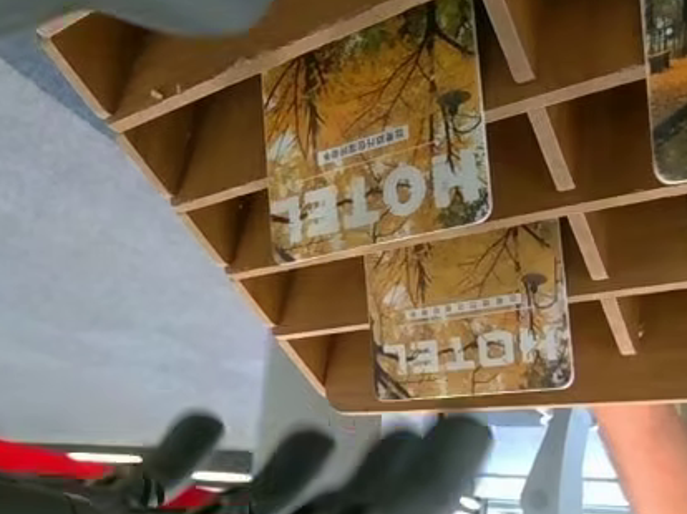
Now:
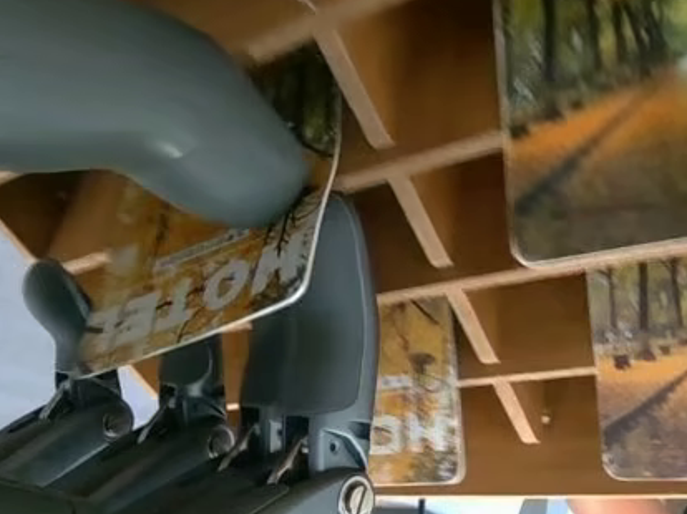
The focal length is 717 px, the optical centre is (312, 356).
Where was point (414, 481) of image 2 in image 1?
[526, 388]
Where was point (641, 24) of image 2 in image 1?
out of view
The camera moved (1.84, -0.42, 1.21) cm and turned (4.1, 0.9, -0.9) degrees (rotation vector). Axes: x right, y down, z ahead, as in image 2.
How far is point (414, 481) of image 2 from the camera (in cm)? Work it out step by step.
In image 1: (526, 388)
Lens distortion: small
Corrected for the turn = (526, 388) rotated by (-4.1, -0.9, 0.9) degrees = (514, 443)
Parallax in x = 514 - 414 = 100 px
Pixels from centre = 514 - 312 = 202 px
Depth = (focal length * move right - pixels from centre * move ahead) / parallax = (717 * 1.84 - 202 * 1.21) / 100 = (1319.28 - 244.42) / 100 = 1074.86 / 100 = 10.7 cm
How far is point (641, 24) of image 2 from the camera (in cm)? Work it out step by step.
In image 1: out of view, so can't triangulate
Depth by eye ~ 6.9 cm
